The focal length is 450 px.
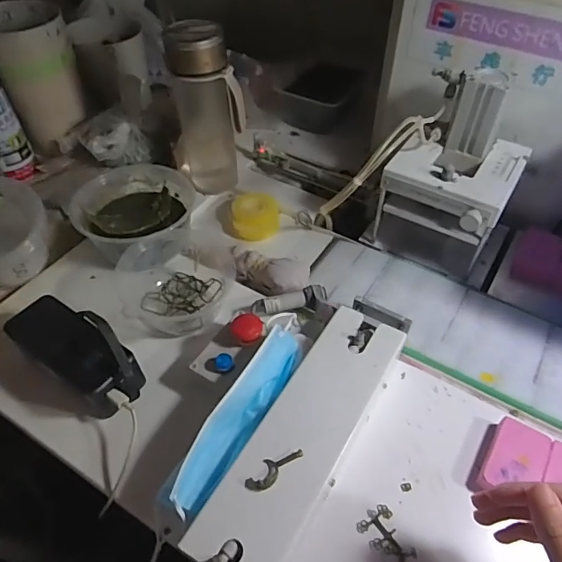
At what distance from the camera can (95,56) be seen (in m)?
0.69

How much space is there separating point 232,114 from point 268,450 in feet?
1.31

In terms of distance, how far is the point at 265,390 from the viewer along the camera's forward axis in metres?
0.40

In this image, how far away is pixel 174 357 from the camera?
467 millimetres

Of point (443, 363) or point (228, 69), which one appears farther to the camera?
point (228, 69)

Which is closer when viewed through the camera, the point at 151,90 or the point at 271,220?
the point at 271,220

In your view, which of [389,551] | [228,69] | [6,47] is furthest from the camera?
[6,47]

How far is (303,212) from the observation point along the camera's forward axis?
621 millimetres

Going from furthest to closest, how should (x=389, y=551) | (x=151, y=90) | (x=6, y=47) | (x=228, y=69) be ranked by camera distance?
(x=151, y=90) > (x=6, y=47) > (x=228, y=69) > (x=389, y=551)

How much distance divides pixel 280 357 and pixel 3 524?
567 mm

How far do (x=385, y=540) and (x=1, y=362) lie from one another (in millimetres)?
406

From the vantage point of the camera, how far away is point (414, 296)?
509 millimetres

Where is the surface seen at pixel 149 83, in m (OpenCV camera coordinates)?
(-0.213, -0.319, 0.772)

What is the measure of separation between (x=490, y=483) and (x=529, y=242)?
1.096 ft

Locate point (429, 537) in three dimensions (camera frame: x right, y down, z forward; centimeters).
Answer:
(12.0, 20.7, 34.7)

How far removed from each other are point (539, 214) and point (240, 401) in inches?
18.63

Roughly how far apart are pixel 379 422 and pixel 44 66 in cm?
61.2

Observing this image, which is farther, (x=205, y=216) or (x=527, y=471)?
(x=205, y=216)

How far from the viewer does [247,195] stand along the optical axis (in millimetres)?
619

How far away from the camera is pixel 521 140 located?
54.5cm

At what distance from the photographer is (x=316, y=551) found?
344mm

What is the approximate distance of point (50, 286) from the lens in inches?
20.89

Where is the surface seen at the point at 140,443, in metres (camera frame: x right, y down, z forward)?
(-0.125, 0.146, 0.400)
